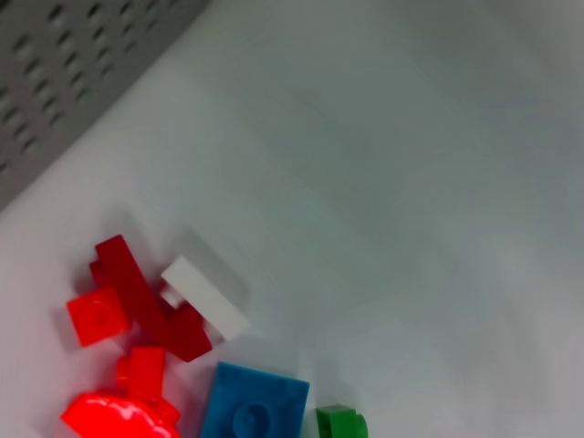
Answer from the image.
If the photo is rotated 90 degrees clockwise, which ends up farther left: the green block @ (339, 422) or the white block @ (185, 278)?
The green block

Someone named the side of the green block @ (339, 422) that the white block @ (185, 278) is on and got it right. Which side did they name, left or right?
Left

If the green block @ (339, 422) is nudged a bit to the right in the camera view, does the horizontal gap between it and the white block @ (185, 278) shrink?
No

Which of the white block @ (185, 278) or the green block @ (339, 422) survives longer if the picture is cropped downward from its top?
The green block

